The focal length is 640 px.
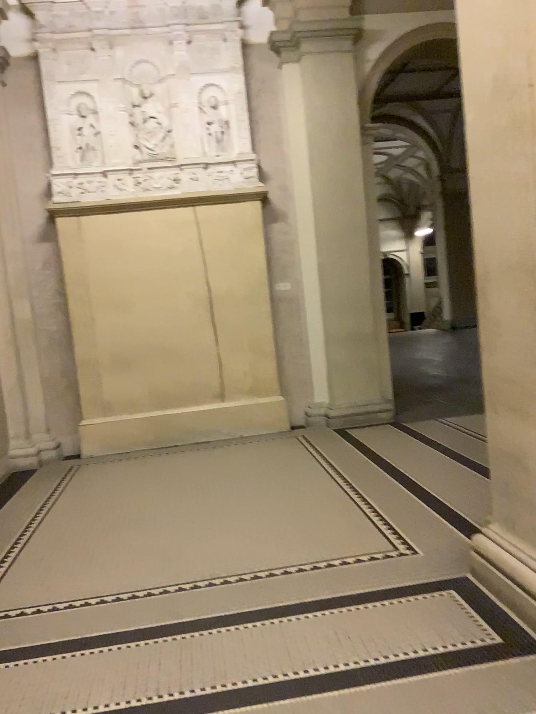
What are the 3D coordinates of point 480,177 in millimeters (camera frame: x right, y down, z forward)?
(889, -753, 2674)

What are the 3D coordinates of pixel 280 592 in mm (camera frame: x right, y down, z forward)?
(59, 1157, 3126)

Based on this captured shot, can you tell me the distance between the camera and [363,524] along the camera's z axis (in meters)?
3.91

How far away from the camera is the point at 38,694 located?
2.45 metres

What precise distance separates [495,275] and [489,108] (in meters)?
0.67

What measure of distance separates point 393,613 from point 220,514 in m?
1.75

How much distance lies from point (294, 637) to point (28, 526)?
248cm

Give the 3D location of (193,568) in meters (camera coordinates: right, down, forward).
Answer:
(-0.41, 1.17, 3.50)

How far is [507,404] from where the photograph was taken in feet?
8.77

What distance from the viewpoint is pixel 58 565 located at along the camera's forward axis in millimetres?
3711

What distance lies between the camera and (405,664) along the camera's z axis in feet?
7.95

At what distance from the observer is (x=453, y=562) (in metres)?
3.27

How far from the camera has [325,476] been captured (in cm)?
496

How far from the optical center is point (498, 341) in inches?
106

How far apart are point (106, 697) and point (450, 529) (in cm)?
214

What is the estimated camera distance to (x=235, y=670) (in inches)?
97.8

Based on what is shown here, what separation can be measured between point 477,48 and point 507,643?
2375 mm

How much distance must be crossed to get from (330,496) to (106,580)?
66.2 inches
